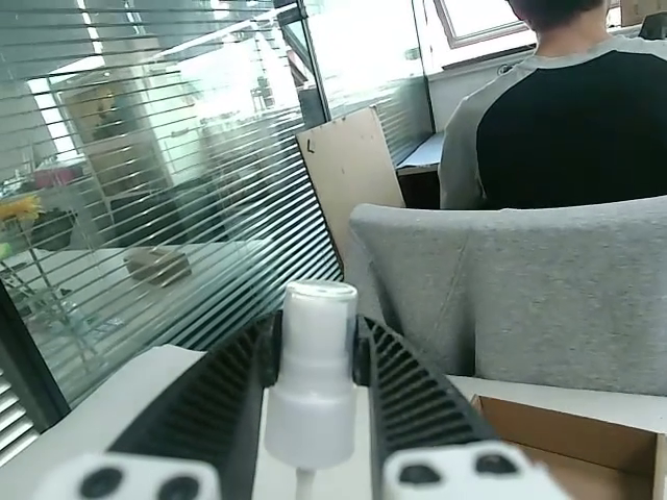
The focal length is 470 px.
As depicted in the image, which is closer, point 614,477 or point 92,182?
point 614,477

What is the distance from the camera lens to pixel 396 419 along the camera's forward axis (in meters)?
0.09

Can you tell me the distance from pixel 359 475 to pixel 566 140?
54.6 centimetres

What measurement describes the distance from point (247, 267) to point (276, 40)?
620 mm

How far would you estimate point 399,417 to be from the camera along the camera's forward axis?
0.297 feet

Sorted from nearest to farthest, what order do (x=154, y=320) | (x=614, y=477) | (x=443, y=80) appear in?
(x=614, y=477) → (x=154, y=320) → (x=443, y=80)

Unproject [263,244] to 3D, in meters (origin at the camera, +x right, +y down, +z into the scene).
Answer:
(-0.194, -0.015, 1.153)

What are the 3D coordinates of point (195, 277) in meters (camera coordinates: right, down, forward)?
(-0.305, 0.056, 0.979)

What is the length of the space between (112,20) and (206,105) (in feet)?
0.79

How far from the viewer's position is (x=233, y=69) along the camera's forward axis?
3.655 ft

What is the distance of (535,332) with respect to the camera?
0.56 meters

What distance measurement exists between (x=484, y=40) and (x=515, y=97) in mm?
1638

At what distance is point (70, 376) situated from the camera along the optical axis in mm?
759

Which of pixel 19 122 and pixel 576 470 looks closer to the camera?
pixel 576 470

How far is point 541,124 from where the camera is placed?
70.9 cm

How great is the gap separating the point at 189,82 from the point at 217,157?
16.4 cm

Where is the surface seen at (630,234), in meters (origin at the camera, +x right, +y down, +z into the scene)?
(0.282, -0.015, 0.462)

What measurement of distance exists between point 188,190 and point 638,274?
2.678ft

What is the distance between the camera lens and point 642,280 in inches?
18.67

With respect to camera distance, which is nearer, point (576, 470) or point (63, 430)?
point (576, 470)

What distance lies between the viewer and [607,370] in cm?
52.8

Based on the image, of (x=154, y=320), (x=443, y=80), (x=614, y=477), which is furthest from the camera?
(x=443, y=80)

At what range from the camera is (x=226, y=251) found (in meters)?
1.06
